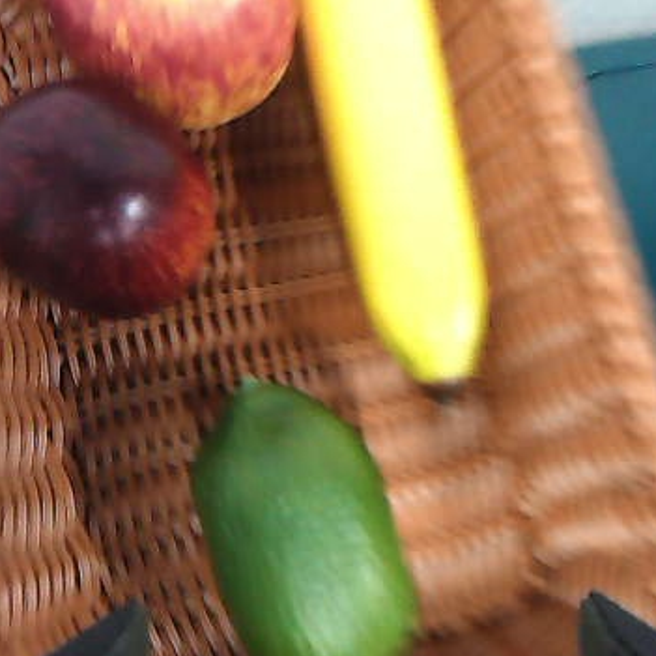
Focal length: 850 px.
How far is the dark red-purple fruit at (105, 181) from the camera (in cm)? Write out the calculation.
Physical size ≈ 5.4 cm
Opposite edges: (33, 285), (152, 115)
Size in pixels = sqrt((152 - 33)^2 + (285 - 115)^2) = 208 px
Distance = focal length * physical size / size in pixels = 850 * 5.4 / 208 = 22.1 cm
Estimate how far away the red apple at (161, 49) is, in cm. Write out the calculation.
Physical size ≈ 6.2 cm
Opposite edges: (68, 49), (292, 49)
Size in pixels = 292 - 68 = 224 px
Distance = focal length * physical size / size in pixels = 850 * 6.2 / 224 = 23.5 cm
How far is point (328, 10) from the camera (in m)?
0.244
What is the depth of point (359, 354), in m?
0.272
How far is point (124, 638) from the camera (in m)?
0.111
